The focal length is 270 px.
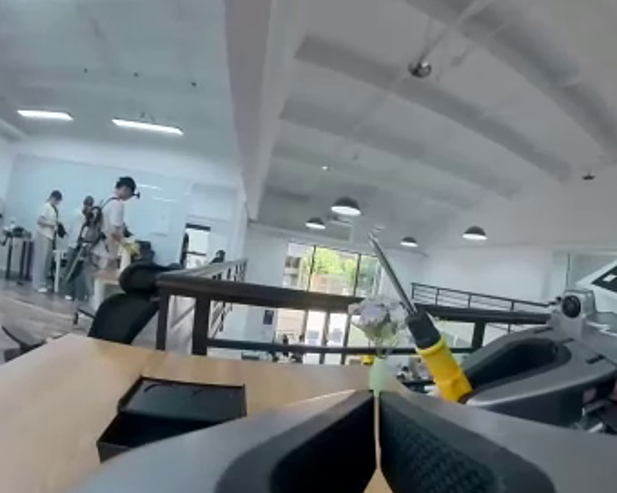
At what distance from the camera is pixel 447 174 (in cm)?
506.5

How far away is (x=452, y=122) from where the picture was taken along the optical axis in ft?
12.193

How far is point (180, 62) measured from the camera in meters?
3.734

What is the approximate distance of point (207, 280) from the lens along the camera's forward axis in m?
1.059

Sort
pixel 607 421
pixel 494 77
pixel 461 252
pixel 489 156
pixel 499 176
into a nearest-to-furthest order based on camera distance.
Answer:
1. pixel 607 421
2. pixel 494 77
3. pixel 489 156
4. pixel 499 176
5. pixel 461 252

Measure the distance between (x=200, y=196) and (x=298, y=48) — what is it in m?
3.349

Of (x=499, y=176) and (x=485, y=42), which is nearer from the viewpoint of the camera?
(x=485, y=42)

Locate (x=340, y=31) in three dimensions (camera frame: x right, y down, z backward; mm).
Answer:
(247, -2538, -2788)

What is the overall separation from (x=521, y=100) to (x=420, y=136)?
182.5cm

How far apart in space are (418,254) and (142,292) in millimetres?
6196

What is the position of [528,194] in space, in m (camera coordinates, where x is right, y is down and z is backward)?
(4.793, -1.238, -4.764)

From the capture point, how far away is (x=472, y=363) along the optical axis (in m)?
0.164

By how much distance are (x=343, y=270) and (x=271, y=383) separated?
5.588 metres

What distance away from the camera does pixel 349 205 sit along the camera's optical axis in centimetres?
465.1

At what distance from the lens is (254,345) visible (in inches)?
43.41

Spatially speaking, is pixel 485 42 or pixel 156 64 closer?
pixel 485 42

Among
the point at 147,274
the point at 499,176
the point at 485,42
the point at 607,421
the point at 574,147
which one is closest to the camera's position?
the point at 607,421

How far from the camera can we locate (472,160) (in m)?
4.526

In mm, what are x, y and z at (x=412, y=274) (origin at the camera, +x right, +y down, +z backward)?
(2536, 693, -6349)

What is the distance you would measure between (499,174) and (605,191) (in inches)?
87.40

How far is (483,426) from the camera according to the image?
0.060 m

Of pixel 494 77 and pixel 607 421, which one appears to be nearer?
pixel 607 421

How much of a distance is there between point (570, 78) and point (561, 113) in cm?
81.2
